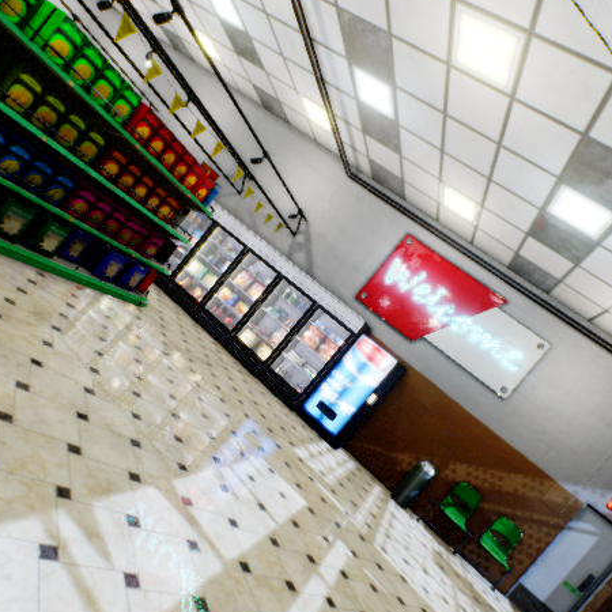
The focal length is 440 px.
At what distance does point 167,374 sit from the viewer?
526 centimetres

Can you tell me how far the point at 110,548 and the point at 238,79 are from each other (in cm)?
1110

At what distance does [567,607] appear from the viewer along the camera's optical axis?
732 centimetres

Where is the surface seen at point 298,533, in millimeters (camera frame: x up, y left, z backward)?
(-2146, 70, -3931)

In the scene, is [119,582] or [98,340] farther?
[98,340]

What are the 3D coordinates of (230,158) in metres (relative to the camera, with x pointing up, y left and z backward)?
(3.69, 1.91, -11.37)

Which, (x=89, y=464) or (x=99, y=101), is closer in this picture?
(x=89, y=464)

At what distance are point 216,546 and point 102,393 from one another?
164 cm

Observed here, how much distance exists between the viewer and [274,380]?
8724 mm

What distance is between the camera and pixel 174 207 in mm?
6514

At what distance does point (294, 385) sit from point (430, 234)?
14.4 feet

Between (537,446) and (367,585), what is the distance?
5512 mm

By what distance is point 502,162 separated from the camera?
6.20 meters

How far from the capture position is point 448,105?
6.04 m

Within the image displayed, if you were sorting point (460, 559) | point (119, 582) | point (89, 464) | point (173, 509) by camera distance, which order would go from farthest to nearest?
point (460, 559), point (173, 509), point (89, 464), point (119, 582)

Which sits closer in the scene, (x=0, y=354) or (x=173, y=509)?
(x=173, y=509)

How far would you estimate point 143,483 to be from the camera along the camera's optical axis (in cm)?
294

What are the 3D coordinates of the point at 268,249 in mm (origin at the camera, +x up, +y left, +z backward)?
(1170, 796, -9414)

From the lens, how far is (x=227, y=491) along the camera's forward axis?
3693mm

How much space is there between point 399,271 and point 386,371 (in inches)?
94.0

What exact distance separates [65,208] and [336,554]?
4.87 meters

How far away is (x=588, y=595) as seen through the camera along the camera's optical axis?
727 centimetres

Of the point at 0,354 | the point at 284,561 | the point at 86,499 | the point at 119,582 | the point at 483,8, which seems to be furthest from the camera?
the point at 483,8
